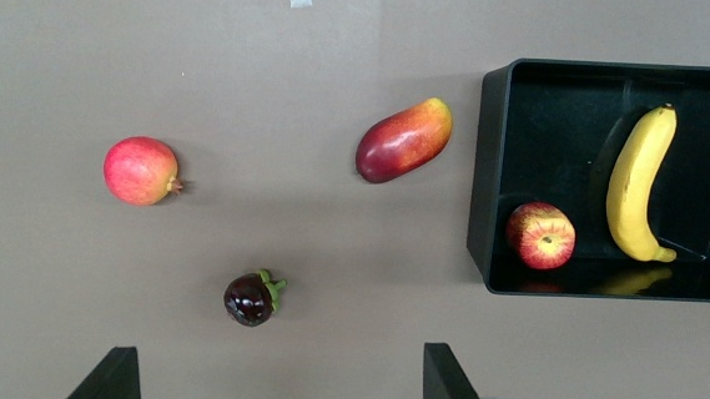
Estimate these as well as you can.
[request] Planning a pinch grasp on the apple at (539, 231): how wide is it?
[reply] Something like 7.8 centimetres.
